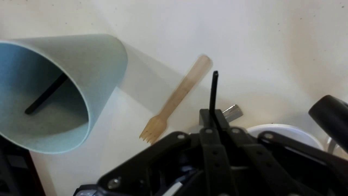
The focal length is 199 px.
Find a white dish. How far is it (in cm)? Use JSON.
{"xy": [288, 131], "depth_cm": 25.2}
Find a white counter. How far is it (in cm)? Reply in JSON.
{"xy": [168, 33], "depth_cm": 22.8}
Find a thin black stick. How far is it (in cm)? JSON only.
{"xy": [44, 95], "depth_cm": 17.5}
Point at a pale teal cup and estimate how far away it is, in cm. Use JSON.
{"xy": [106, 62], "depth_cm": 17.2}
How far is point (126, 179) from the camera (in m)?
0.09
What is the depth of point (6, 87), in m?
0.15
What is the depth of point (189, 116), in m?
0.27
